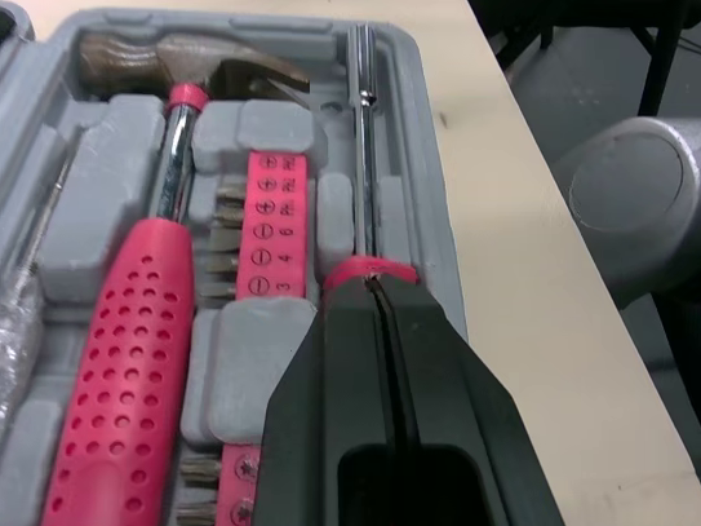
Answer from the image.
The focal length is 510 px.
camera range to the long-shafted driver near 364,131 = 14.7 cm.
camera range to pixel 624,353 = 12.8 cm.
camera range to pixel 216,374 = 10.3 cm.
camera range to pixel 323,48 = 16.7 cm.
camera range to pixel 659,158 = 24.5 cm.
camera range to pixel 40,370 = 10.8 cm.
